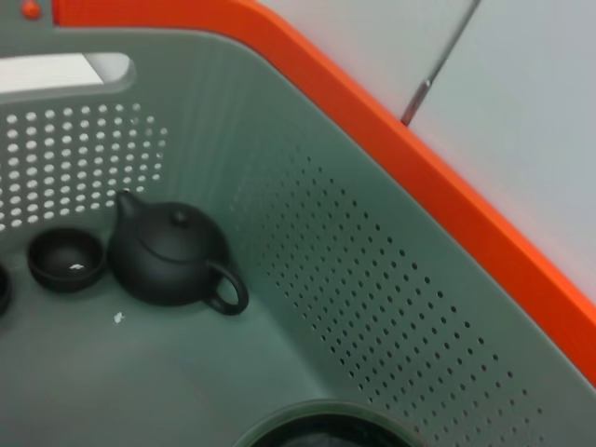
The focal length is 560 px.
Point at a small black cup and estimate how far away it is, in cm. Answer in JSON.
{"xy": [65, 256], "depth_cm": 37.2}
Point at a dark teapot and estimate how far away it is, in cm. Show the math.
Position in the image: (169, 256)
Opposite edges: (109, 242), (227, 262)
Apparent size = √((227 - 109)² + (262 - 242)²) = 120 px
Real size ≈ 7.9 cm
Depth = focal length · real size / apparent size = 560 · 7.9 / 120 = 36.9 cm
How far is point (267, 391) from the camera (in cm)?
36.4
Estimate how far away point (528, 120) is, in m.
0.245
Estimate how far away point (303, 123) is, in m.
0.330
